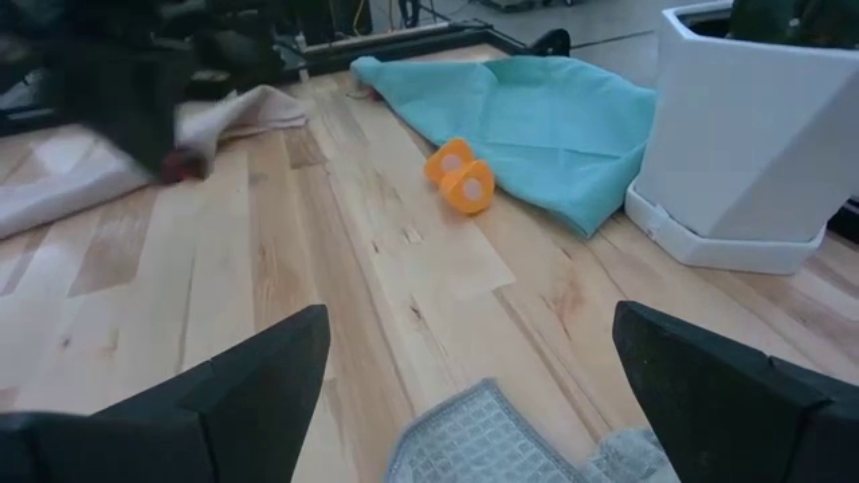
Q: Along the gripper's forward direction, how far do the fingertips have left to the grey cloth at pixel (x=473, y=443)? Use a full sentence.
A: Projected onto the approach axis, the distance from the fingertips to the grey cloth at pixel (x=473, y=443) comes to 0.060 m.
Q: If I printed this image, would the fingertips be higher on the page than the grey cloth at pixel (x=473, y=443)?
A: Yes.
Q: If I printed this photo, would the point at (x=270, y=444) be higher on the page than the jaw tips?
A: No.
